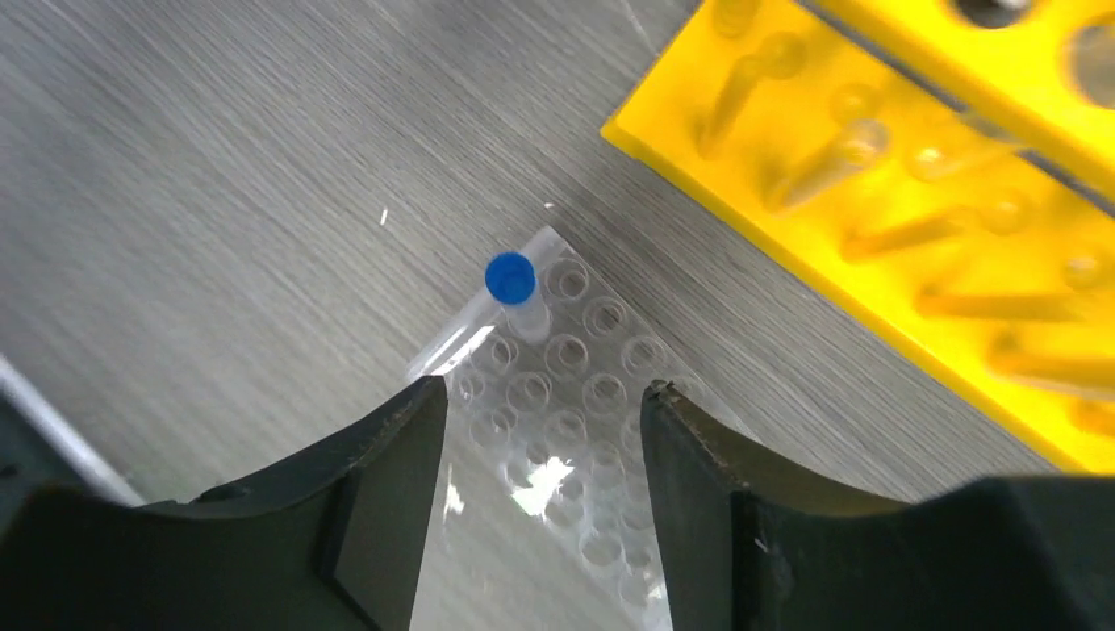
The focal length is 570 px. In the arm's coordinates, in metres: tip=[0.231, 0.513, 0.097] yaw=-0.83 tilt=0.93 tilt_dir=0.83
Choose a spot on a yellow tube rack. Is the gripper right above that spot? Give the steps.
Yellow tube rack: at (880, 187)
Going straight down, the gripper lands at: (567, 377)
Offset right in the picture ≈ 0.114 m
Offset up in the picture ≈ 0.067 m
Picture right, in the arm's axes = (cos(yaw), sin(yaw)) = (cos(-0.83), sin(-0.83)) = (0.675, -0.738)
Picture up, in the arm's axes = (-sin(yaw), cos(yaw)) = (0.738, 0.675)
Move = offset right · picture right + offset up · picture up = 0.114 · (0.675, -0.738) + 0.067 · (0.738, 0.675) = (0.126, -0.039) m
Goal = tip + move = (0.231, 0.513) + (0.126, -0.039) = (0.357, 0.474) m
Length of the move = √(0.126² + (-0.039)²) = 0.132 m
Lined up (within 0.02 m)? 0.132 ≥ 0.02, so no
